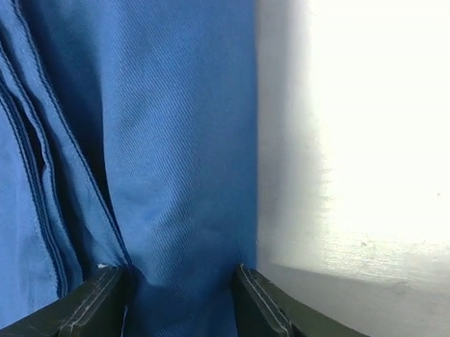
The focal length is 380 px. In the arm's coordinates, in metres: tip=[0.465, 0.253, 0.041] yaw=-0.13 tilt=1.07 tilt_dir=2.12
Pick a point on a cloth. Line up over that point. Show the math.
Cloth: pixel (101, 113)
Going straight down, the gripper lands at: (219, 261)
Error right in the image ≈ -0.010 m
Error up in the image ≈ 0.058 m
Image right, in the arm's axes = (cos(yaw), sin(yaw)) = (cos(-0.13), sin(-0.13)) = (0.992, -0.130)
Image up, in the arm's axes = (-sin(yaw), cos(yaw)) = (0.130, 0.992)
Move = error right · image right + error up · image up = -0.010 · (0.992, -0.130) + 0.058 · (0.130, 0.992) = (-0.002, 0.059) m
Target = tip + move = (0.465, 0.253) + (-0.002, 0.059) = (0.463, 0.312) m
Length of the move = √((-0.002)² + 0.059²) = 0.059 m
Lined up already (within 0.02 m)? 0.059 ≥ 0.02, so no
